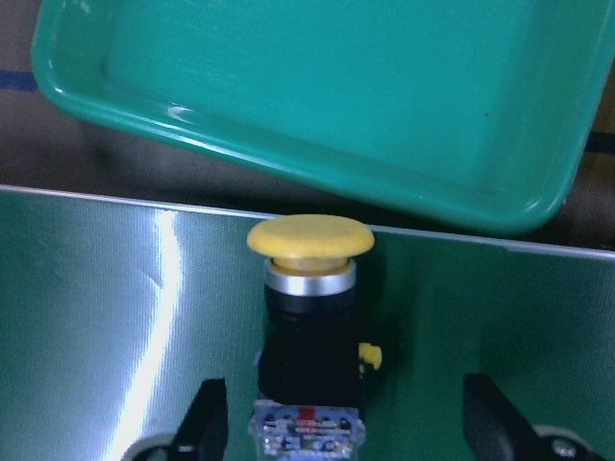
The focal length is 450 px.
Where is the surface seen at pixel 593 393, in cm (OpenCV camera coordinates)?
(9.8, 5.7, 15.4)

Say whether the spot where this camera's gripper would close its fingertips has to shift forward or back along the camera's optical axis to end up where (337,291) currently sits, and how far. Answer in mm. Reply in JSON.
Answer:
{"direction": "back", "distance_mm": 20}

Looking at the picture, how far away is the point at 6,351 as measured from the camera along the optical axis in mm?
169

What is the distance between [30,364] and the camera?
0.553ft

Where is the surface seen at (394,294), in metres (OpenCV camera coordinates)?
(0.030, 0.023, 0.158)

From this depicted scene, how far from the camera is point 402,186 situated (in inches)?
7.92

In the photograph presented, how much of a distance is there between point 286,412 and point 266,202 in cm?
11.4

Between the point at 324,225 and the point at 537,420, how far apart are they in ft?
0.333

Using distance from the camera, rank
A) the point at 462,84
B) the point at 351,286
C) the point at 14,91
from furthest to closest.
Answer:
1. the point at 14,91
2. the point at 462,84
3. the point at 351,286

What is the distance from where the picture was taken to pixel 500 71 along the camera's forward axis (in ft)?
0.695

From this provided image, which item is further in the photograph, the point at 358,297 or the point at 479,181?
the point at 479,181

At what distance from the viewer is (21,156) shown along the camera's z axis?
23.8cm

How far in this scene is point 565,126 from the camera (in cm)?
19.1

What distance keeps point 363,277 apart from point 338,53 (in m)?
0.119

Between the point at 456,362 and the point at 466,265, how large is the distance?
0.113 feet

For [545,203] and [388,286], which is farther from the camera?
[545,203]

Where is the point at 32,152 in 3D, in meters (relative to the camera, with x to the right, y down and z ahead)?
(-0.148, -0.042, 0.237)

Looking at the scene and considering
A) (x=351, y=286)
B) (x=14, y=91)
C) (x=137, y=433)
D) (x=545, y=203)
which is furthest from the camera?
(x=14, y=91)

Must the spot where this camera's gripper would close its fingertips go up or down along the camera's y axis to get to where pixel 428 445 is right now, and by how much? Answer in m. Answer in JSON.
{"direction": "down", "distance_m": 0.019}

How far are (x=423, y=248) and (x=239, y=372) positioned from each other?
8.0cm

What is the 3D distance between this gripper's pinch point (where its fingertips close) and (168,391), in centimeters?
6.4

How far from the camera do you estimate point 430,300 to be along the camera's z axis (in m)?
0.157

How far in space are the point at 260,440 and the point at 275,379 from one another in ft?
0.074

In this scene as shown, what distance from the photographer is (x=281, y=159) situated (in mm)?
201

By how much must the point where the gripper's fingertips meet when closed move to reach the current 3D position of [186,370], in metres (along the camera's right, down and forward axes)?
(-0.057, -0.006, 0.005)

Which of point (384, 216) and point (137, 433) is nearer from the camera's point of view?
point (137, 433)

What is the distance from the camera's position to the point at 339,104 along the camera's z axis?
219 mm
